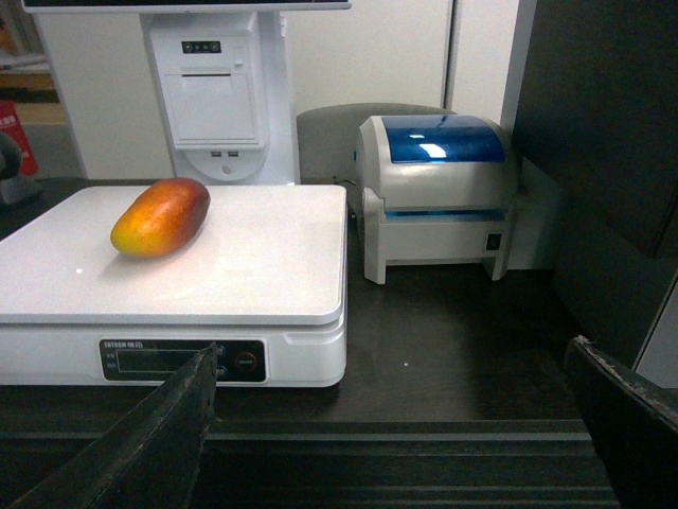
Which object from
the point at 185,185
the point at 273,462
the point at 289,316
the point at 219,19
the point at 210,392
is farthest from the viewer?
the point at 219,19

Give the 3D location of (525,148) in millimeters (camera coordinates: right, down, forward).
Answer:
(186, -120, 444)

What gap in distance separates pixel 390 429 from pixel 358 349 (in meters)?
0.09

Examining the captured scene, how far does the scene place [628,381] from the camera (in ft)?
0.27

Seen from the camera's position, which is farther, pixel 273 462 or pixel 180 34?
pixel 180 34

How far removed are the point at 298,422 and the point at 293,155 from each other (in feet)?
1.39

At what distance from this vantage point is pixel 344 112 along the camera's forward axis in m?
1.05

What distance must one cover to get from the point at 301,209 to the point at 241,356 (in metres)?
0.22

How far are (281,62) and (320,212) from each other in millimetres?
229

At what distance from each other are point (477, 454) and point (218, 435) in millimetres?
222

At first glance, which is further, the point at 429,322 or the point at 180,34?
the point at 180,34

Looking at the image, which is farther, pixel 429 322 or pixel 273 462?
pixel 429 322

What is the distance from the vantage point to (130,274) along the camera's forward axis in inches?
14.84

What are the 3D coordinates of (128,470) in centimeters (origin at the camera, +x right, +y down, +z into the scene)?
(-3.5, 3.3, 6.8)

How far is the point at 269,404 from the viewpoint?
14.30 inches

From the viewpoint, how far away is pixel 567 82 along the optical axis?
0.35 m

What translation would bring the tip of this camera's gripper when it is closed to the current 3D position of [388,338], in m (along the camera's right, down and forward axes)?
(0.034, 0.054, 0.340)

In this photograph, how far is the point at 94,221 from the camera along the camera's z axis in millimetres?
477

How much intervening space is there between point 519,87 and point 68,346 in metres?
0.49

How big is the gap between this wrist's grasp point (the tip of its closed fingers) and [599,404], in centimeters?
4.5

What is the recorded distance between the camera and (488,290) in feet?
1.70

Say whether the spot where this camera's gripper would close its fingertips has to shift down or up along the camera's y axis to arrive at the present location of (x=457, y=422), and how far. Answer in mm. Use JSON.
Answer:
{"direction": "down", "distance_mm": 108}

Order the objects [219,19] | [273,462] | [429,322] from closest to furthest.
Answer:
[273,462] < [429,322] < [219,19]

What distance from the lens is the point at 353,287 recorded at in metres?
0.52

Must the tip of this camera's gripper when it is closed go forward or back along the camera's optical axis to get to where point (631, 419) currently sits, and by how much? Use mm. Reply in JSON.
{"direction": "back", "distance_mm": 23}

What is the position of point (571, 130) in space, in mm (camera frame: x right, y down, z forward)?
(183, -109, 348)

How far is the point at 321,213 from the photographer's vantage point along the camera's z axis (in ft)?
1.61
